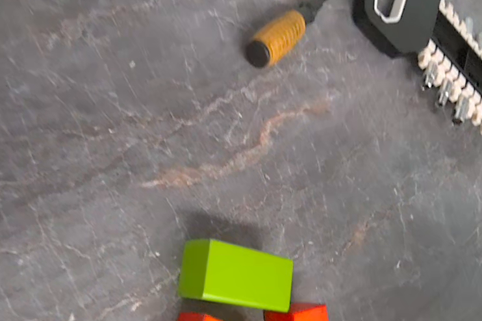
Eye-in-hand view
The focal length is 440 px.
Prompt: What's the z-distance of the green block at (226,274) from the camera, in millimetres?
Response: 233

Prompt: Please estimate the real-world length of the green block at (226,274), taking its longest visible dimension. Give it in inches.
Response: 2.6

